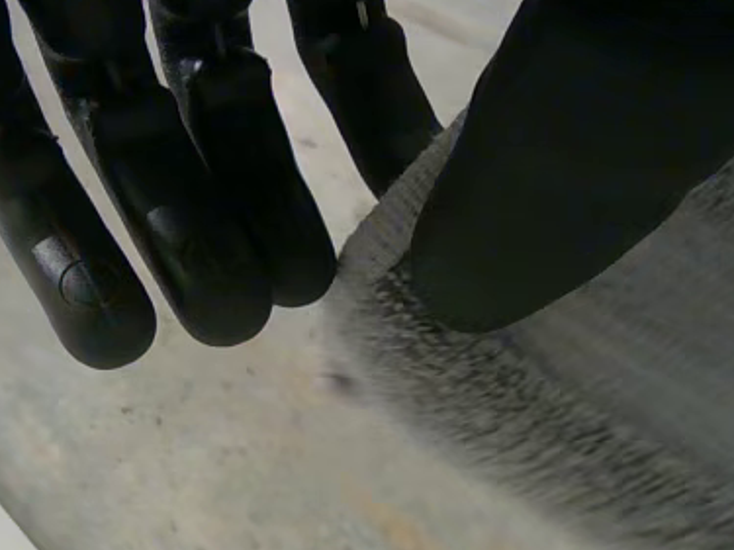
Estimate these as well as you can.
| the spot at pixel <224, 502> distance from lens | 588 millimeters. |
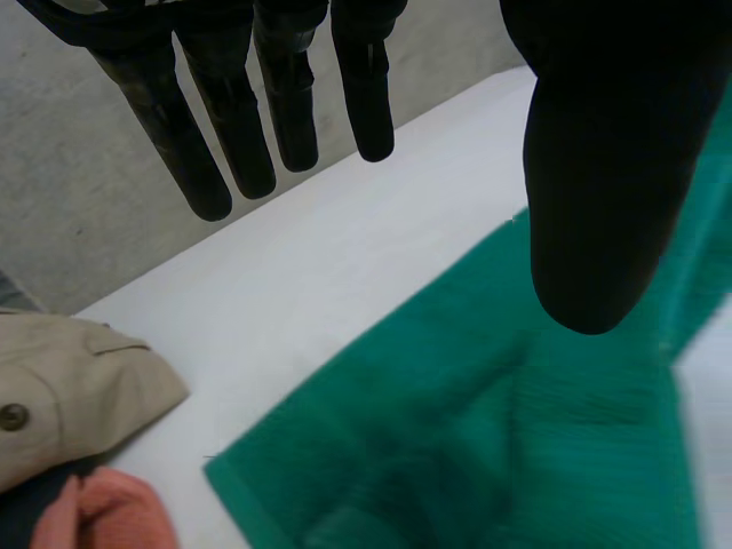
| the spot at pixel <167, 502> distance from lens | 280 millimeters. |
